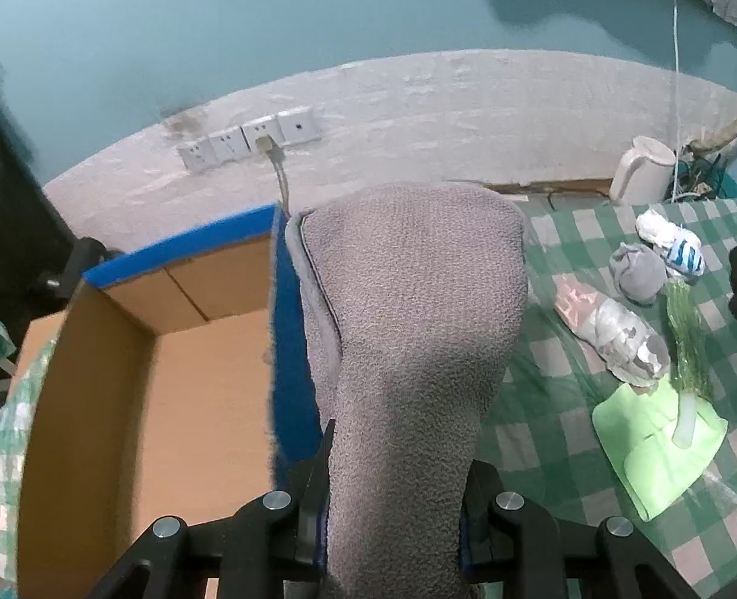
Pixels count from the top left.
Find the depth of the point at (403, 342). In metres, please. about 0.105 m
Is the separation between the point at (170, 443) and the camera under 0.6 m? yes
